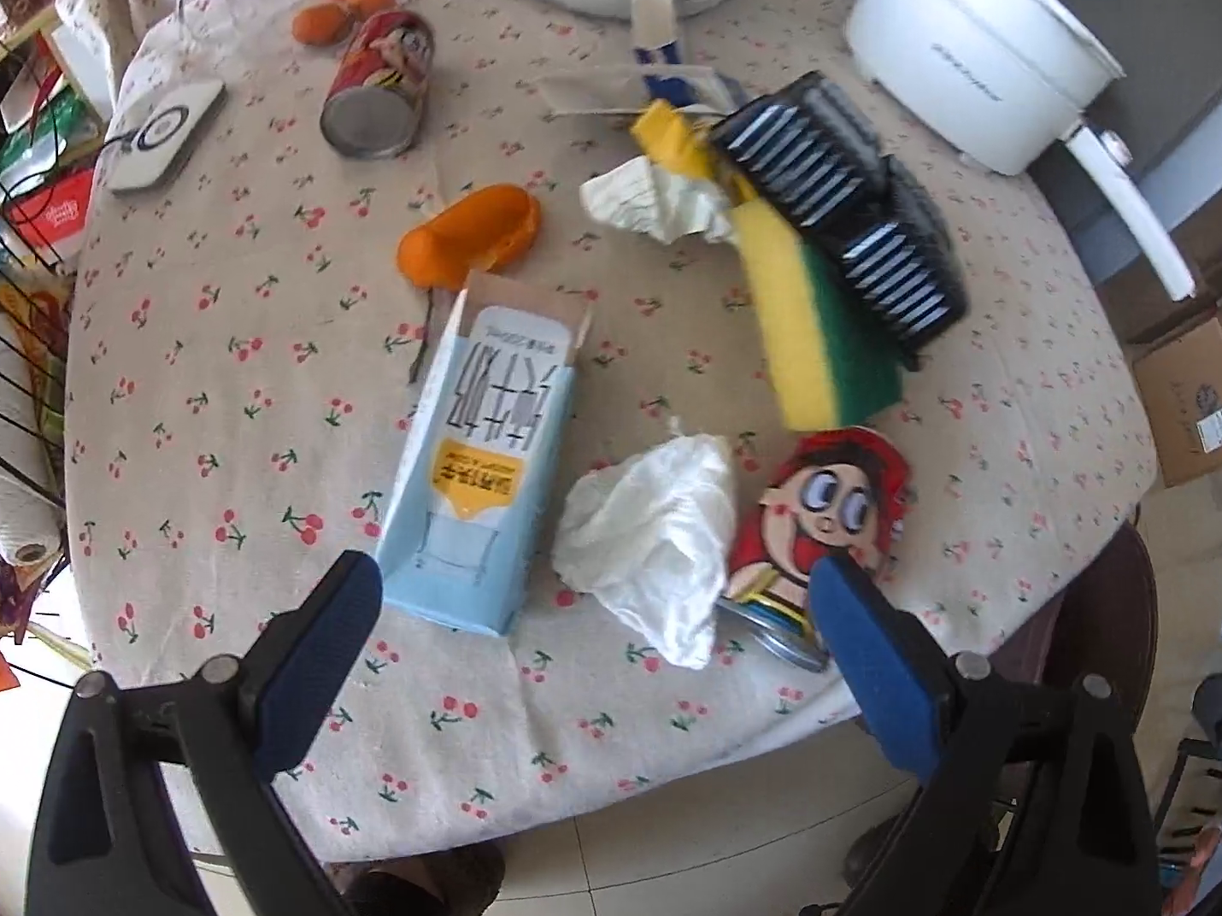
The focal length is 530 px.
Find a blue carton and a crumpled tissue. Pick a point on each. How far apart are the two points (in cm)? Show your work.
Blue carton: at (480, 463), depth ≈ 16.0 cm
Crumpled tissue: at (660, 540), depth ≈ 17.6 cm
Offset across the image ≈ 6.4 cm
Depth offset = 17.6 - 16.0 = 1.6 cm
Straight-line distance = √(offset across the image² + depth offset²) = √(6.4² + 1.6²) = 6.6 cm
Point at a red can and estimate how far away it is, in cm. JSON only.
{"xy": [822, 523], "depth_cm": 16.0}
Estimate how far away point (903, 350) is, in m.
0.169
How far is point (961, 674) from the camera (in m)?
0.062
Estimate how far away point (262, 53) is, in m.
0.257
